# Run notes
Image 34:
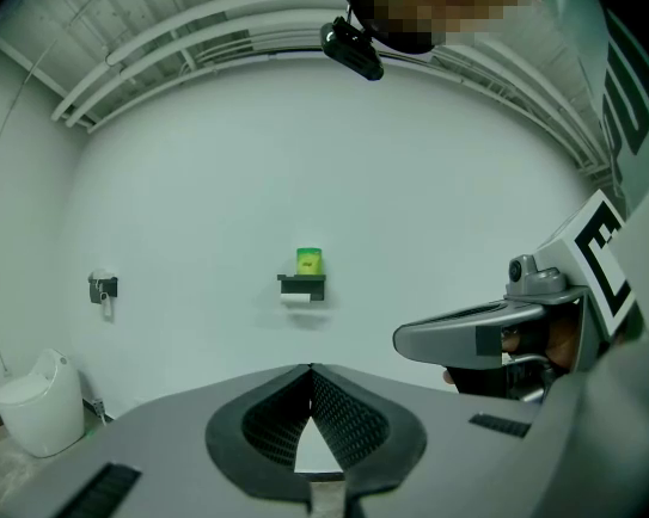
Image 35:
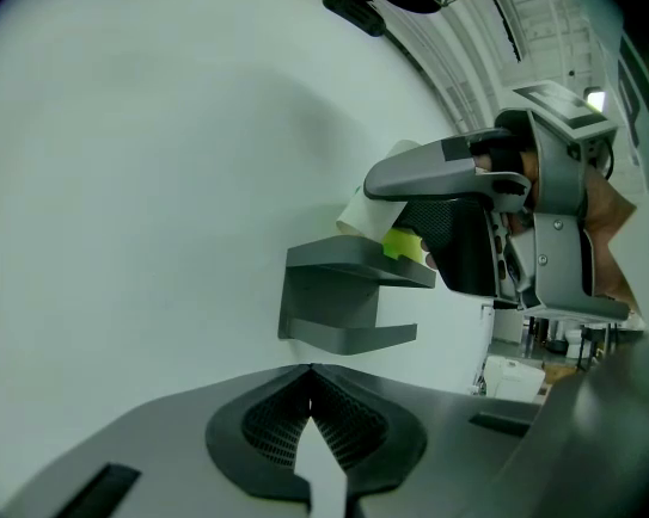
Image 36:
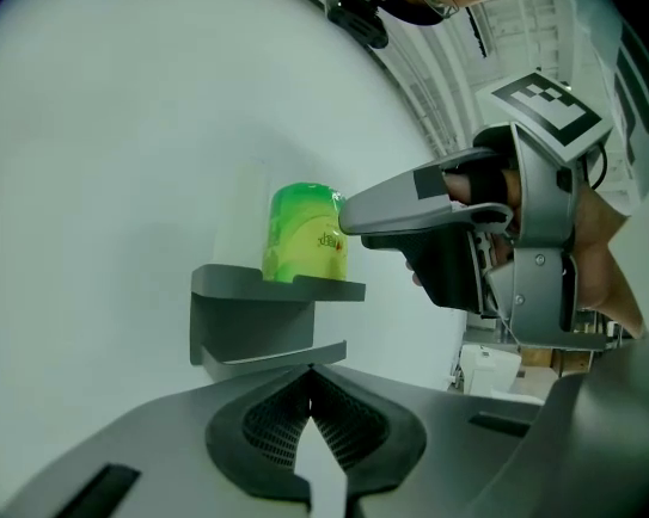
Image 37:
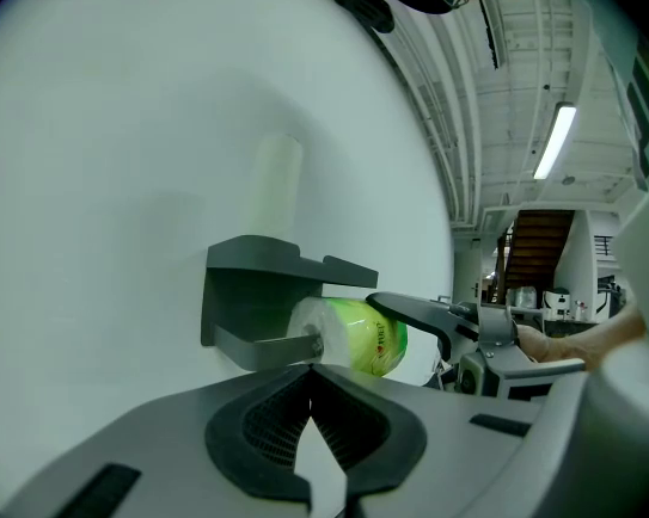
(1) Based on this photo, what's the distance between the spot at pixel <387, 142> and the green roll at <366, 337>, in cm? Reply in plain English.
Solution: The Euclidean distance from the spot at pixel <387, 142> to the green roll at <366, 337> measures 61.0 cm.
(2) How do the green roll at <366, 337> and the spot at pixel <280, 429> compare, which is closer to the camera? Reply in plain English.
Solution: Of the green roll at <366, 337> and the spot at pixel <280, 429>, the camera is closer to the spot at pixel <280, 429>.
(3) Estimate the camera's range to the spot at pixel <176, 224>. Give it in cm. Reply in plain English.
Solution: The scene depth at the spot at pixel <176, 224> is 12.5 cm.
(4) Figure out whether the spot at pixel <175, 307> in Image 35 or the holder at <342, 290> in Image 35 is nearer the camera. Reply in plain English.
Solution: Of the spot at pixel <175, 307> in Image 35 and the holder at <342, 290> in Image 35, the one nearer the lens is the spot at pixel <175, 307> in Image 35.
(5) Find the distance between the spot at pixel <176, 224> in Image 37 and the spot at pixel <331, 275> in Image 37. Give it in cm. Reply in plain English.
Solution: The real-world distance between the spot at pixel <176, 224> in Image 37 and the spot at pixel <331, 275> in Image 37 is approximately 13.8 cm.
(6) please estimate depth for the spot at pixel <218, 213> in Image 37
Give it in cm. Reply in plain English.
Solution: The scene depth at the spot at pixel <218, 213> in Image 37 is 15.4 cm.
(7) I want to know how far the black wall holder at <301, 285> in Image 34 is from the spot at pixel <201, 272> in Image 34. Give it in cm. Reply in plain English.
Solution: A straight line from the black wall holder at <301, 285> in Image 34 to the spot at pixel <201, 272> in Image 34 would be 42.6 cm long.
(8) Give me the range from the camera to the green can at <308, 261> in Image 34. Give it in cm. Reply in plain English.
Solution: The depth of the green can at <308, 261> in Image 34 is 60.0 cm.
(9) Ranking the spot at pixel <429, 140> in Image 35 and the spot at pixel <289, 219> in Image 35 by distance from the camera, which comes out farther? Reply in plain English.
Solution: Depth comparison of the spot at pixel <429, 140> in Image 35 and the spot at pixel <289, 219> in Image 35: the farther is the spot at pixel <429, 140> in Image 35.
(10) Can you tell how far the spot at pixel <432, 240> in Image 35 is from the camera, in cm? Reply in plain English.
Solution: The estimated depth of the spot at pixel <432, 240> in Image 35 from the camera is 14.9 cm.
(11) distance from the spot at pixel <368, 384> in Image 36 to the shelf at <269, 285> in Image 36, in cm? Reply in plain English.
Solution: distance from the spot at pixel <368, 384> in Image 36 to the shelf at <269, 285> in Image 36 is roughly 8.1 cm
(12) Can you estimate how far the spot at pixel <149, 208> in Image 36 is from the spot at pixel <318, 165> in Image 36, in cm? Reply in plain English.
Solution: From the spot at pixel <318, 165> in Image 36 to the spot at pixel <149, 208> in Image 36 it is 25.3 cm.
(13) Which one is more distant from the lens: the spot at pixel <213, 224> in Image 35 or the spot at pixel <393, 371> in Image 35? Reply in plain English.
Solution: When the spot at pixel <213, 224> in Image 35 and the spot at pixel <393, 371> in Image 35 are compared by camera distance, the farther is the spot at pixel <393, 371> in Image 35.
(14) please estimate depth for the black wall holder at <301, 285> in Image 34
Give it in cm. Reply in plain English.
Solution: Measured from the camera, the black wall holder at <301, 285> in Image 34 is 67.2 cm away.
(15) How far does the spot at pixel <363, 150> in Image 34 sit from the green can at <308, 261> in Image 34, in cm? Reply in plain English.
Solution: In the real scene, the green can at <308, 261> in Image 34 and the spot at pixel <363, 150> in Image 34 are separated by 57.5 cm, point to point.
